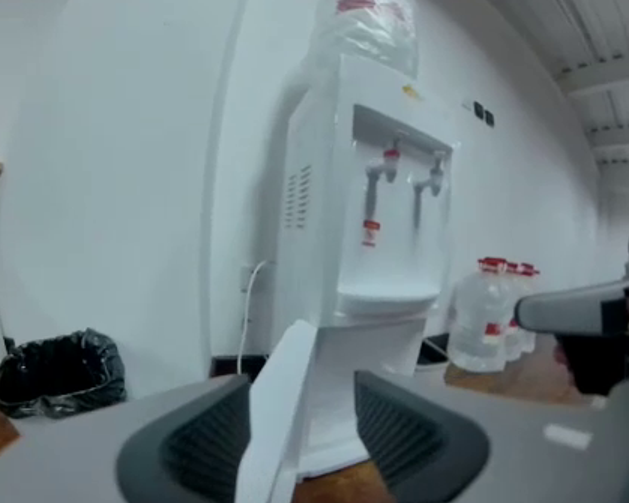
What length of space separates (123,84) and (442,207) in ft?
2.302

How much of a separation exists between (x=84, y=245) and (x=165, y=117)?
306mm

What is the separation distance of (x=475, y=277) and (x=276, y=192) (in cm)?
95.8

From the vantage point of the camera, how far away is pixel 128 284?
0.357 m

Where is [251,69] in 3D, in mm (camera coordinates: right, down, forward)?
(-194, -610, 623)

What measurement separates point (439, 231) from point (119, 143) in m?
0.658

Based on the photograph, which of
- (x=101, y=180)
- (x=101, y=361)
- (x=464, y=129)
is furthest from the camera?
(x=464, y=129)

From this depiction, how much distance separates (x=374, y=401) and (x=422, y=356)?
2.655ft

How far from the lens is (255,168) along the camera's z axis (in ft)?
2.172

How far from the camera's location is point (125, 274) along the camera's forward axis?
35.4 cm

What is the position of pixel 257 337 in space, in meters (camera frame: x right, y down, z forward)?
(-0.189, 0.289, 0.709)

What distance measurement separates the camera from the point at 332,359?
33.8 cm

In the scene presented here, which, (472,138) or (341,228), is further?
(472,138)

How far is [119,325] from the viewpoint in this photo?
1.153 feet

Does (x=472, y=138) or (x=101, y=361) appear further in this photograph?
(x=472, y=138)

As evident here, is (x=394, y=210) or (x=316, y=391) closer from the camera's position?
(x=316, y=391)

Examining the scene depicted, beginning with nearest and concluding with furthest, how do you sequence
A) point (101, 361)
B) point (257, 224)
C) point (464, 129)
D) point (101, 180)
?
point (101, 361) < point (101, 180) < point (257, 224) < point (464, 129)

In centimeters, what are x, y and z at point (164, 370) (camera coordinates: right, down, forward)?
(-32.3, 25.9, 39.0)

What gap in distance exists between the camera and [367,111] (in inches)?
12.54

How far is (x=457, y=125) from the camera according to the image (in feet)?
3.270

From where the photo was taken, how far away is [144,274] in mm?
370

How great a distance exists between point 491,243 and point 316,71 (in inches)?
51.96

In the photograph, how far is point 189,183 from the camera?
1.290 ft
